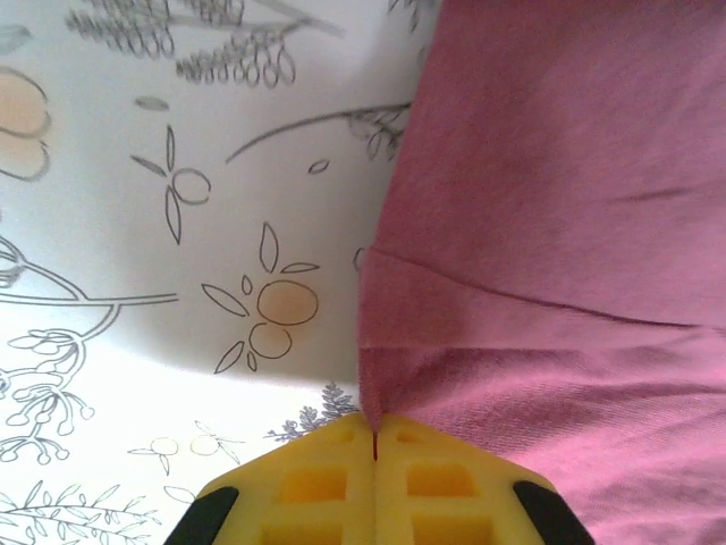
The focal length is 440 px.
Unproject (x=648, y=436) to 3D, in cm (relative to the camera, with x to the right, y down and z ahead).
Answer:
(7.7, 4.5, 12.0)

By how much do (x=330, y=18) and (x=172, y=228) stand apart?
0.154 feet

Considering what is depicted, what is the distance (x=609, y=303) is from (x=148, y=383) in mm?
106

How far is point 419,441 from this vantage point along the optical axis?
7.8 centimetres

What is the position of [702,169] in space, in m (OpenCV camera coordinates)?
(0.070, -0.022, 0.091)

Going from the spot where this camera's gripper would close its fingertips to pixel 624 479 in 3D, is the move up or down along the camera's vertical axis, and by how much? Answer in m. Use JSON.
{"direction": "down", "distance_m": 0.028}

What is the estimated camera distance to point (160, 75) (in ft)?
0.238

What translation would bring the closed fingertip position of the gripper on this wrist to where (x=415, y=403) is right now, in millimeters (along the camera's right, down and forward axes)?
(9, -4, 8)

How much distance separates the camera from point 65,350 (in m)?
0.090

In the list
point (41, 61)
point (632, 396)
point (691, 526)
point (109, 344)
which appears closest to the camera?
point (41, 61)

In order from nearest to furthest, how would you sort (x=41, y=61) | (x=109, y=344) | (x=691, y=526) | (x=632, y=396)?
1. (x=41, y=61)
2. (x=109, y=344)
3. (x=632, y=396)
4. (x=691, y=526)

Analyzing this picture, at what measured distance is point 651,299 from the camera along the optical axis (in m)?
0.103

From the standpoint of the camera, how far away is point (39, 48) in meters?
0.068

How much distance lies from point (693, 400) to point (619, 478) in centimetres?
3.3

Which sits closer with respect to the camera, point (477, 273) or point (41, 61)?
point (41, 61)

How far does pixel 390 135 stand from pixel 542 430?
3.25 inches

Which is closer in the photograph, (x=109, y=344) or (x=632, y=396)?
(x=109, y=344)

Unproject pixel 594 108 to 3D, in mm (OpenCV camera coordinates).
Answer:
(43, -31, 83)

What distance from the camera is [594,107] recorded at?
0.083 m

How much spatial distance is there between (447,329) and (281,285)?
0.037 meters

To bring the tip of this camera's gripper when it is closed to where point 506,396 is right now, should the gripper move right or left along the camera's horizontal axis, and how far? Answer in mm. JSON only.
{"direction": "right", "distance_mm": 32}

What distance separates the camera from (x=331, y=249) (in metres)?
0.091

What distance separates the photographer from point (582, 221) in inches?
3.65

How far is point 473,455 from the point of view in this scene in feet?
0.236

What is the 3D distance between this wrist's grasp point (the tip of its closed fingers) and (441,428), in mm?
22

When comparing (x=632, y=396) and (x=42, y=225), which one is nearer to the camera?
(x=42, y=225)
